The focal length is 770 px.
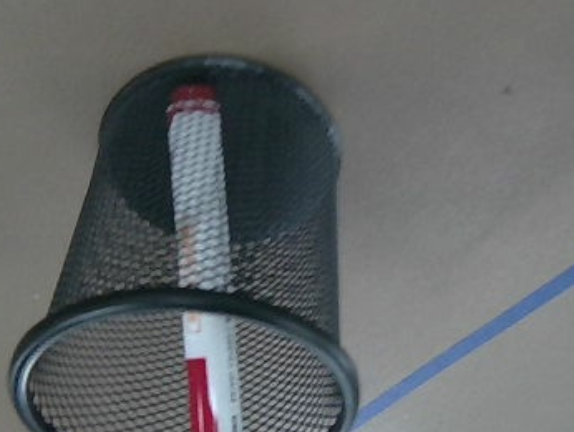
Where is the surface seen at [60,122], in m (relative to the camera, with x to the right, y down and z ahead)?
(-0.076, -0.032, 0.269)

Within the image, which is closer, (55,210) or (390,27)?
(390,27)

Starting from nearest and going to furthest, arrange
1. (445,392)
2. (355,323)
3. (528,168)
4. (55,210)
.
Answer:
(528,168)
(55,210)
(355,323)
(445,392)

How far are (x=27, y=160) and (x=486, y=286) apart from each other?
0.622ft

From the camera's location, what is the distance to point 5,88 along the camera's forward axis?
0.260m

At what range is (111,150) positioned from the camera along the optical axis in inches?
9.87

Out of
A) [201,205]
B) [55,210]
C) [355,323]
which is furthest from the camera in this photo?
[355,323]

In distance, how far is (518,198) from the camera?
0.285 m

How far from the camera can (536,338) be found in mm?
351

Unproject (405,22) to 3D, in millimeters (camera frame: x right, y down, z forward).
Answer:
(36, -58, 232)

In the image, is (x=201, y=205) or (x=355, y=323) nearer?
(x=201, y=205)

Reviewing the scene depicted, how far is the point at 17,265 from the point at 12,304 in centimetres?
2.9

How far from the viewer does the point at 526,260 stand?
0.311 meters

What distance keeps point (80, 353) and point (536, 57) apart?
16.5cm

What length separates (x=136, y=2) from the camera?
0.233 meters

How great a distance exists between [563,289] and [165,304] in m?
0.194

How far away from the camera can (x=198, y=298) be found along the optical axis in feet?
0.662

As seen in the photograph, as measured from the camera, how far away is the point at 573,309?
13.15 inches

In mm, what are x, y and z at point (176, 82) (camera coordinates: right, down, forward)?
(-35, -42, 250)

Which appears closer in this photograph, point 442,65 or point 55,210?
point 442,65

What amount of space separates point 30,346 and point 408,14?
0.141 metres

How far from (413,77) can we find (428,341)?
0.499ft

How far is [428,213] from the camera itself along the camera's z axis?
294 millimetres
